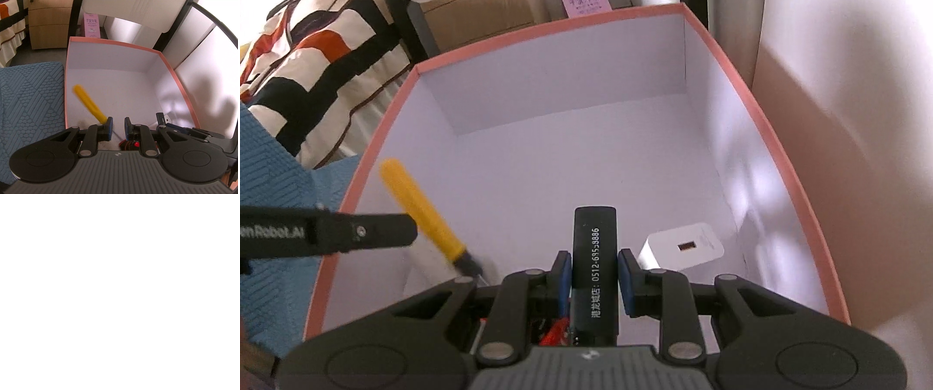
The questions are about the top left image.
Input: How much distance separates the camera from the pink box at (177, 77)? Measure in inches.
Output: Somewhere near 12.0 inches.
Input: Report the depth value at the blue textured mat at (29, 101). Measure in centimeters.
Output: Around 22.3 centimeters.
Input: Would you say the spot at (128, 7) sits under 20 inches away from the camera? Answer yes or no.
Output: yes
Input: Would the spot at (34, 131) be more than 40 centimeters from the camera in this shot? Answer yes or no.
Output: no
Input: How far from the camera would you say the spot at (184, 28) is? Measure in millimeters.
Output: I'd estimate 291 millimeters.
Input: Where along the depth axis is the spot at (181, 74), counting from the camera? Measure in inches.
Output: I'd estimate 13.8 inches.
